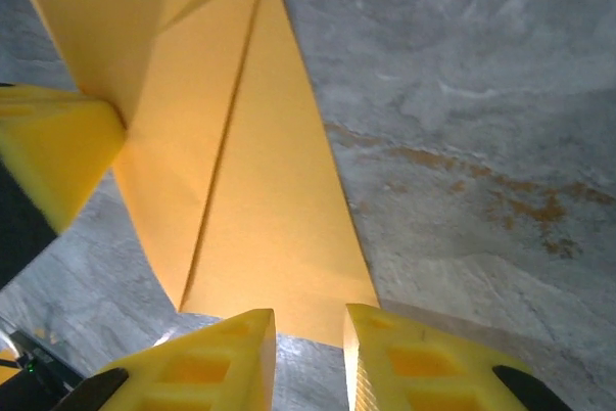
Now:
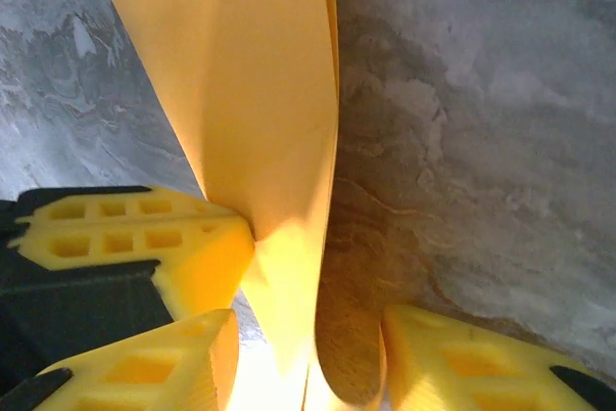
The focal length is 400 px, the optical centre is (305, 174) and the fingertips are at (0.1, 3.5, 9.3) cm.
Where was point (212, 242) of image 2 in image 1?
[68, 115]
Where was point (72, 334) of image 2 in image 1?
out of view
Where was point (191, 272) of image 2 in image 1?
[37, 137]
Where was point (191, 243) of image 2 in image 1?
[41, 114]
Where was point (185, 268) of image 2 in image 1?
[30, 129]
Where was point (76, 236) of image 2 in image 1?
out of view
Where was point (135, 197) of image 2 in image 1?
out of view
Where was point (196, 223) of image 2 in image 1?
[52, 103]
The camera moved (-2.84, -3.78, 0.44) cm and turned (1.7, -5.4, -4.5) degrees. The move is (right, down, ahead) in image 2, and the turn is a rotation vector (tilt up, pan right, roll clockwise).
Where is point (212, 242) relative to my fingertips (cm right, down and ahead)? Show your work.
In image 1: (68, 115)
Lens distortion: small
Corrected for the turn = (68, 115) rotated by (-1.7, 5.4, 4.5) degrees = (122, 114)
Disparity in y = 114 − 242 = -128 px
Pixels from centre = 114 − 174 = -60 px
Depth = (focal length × move down − pixels from centre × move ahead) ÷ disparity = (400 × (-3.78) − (-60) × 0.44) ÷ (-128) = (-1512 − (-26.4)) ÷ (-128) = -1485.6 ÷ (-128) = 11.6 cm
Right of the camera = (x − centre x) × depth ÷ focal length = (212 − 305) × 11.6 ÷ 400 = -2.7 cm
Down from the camera = (y − centre y) × depth ÷ focal length = (242 − 174) × 11.6 ÷ 400 = 2.0 cm
Offset = (right, down, depth) − fingertips = (-2.7, 2.0, 11.6) − (0.1, 3.5, 9.3) = (-2.8, -1.5, 2.3) cm
If I closed now, would that point be between the fingertips? no
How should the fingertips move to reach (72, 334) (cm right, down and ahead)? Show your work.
In image 1: out of view, so can't triangulate
Depth ≈ 9.7 cm
Right of the camera = (x − centre x) × depth ÷ focal length = (72 − 305) × 9.7 ÷ 400 = -5.7 cm
Down from the camera = (y − centre y) × depth ÷ focal length = (334 − 174) × 9.7 ÷ 400 = 3.9 cm
Offset = (right, down, depth) − fingertips = (-5.7, 3.9, 9.7) − (0.1, 3.5, 9.3) = (-5.8, 0.4, 0.4) cm
If I closed now, would that point be between the fingertips? no
